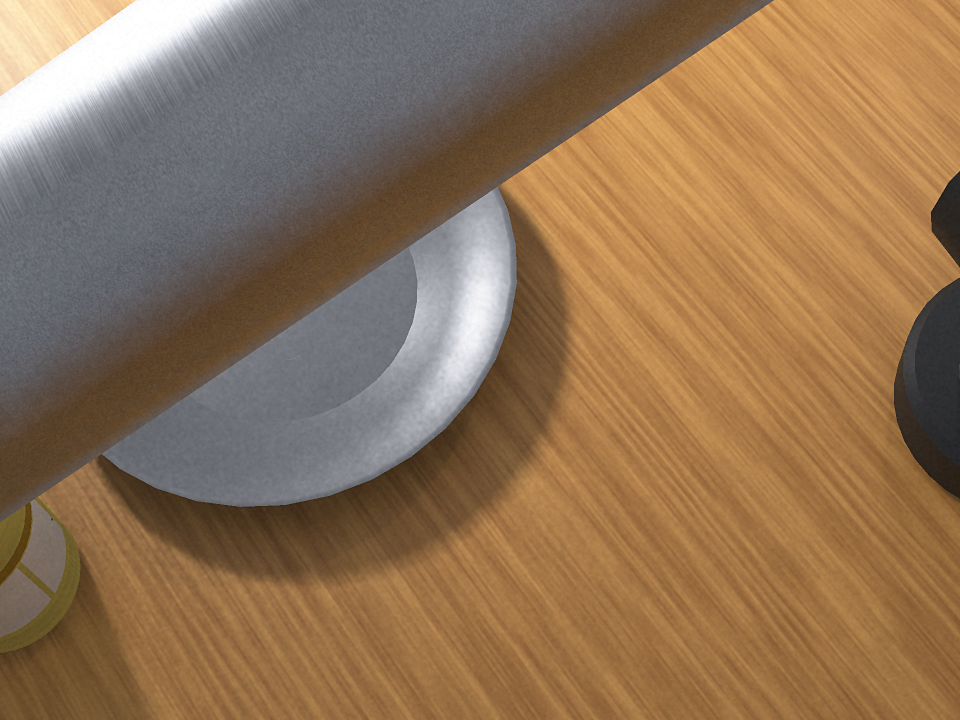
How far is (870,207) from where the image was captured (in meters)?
0.724

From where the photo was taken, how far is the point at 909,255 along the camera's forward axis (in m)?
0.712

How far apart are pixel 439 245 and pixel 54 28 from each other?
236 millimetres

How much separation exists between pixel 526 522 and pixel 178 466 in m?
0.146

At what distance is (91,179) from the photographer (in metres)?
0.249

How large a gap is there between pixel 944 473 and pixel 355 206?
0.451 m

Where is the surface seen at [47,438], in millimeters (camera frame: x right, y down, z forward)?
(-70, 13, 266)

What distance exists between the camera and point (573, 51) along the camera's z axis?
0.822 ft

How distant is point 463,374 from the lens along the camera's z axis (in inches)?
26.97

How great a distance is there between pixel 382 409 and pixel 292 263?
435mm

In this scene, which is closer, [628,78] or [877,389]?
[628,78]

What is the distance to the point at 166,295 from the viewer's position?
0.255 meters

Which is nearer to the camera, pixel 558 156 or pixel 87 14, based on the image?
pixel 558 156

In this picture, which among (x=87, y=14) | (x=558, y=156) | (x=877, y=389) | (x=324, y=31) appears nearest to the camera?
(x=324, y=31)

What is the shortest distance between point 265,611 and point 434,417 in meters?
0.105

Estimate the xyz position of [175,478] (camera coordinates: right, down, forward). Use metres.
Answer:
(-0.125, 0.049, 0.675)

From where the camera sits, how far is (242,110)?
247mm

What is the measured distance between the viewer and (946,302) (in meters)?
0.663

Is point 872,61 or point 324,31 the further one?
point 872,61

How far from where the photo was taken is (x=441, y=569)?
26.40 inches

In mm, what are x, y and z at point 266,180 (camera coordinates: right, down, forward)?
(-32, -27, 249)

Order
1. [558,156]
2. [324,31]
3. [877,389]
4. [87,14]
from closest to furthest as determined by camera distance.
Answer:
[324,31] < [877,389] < [558,156] < [87,14]

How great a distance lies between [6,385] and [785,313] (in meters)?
0.495
